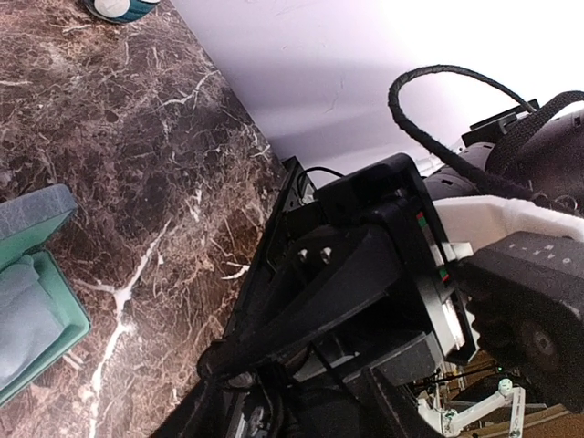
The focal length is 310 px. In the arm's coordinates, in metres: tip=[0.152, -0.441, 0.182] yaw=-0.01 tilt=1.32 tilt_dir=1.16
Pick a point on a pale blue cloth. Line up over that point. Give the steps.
Pale blue cloth: at (29, 326)
Where the gripper would land: (291, 386)
Gap right in the picture ≈ -0.051 m
Gap up in the picture ≈ 0.024 m
Picture right, in the arm's axes = (cos(yaw), sin(yaw)) = (cos(-0.01), sin(-0.01)) = (1.000, -0.010)
Picture up, in the arm's axes = (-sin(yaw), cos(yaw)) = (0.010, 1.000)
Move = gap right · picture right + gap up · picture up = -0.051 · (1.000, -0.010) + 0.024 · (0.010, 1.000) = (-0.051, 0.025) m
New position = tip + move = (0.152, -0.441) + (-0.051, 0.025) = (0.101, -0.416) m
Length of the move = √((-0.051)² + 0.025²) = 0.057 m
Lined up already (within 0.02 m)? 0.057 ≥ 0.02, so no
